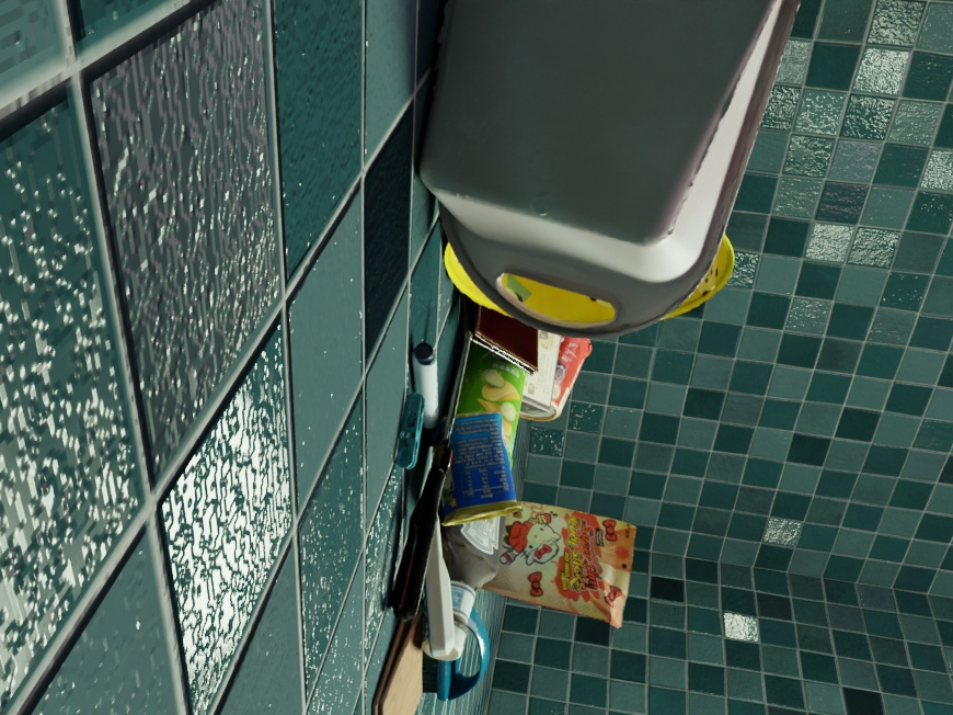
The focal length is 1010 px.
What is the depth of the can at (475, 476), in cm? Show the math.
Opposite edges: (479, 413), (479, 520)
True span: about 8.9 cm
Span in the image = 520 - 413 = 107 px
Distance = focal length * true span / span in the image = 1010 * 8.9 / 107 = 84.0 cm
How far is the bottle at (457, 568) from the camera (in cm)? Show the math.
Opposite edges: (470, 523), (445, 660)
True span: about 13.2 cm
Span in the image = sqrt((470 - 445)^2 + (660 - 523)^2) = 139 px
Distance = focal length * true span / span in the image = 1010 * 13.2 / 139 = 95.9 cm
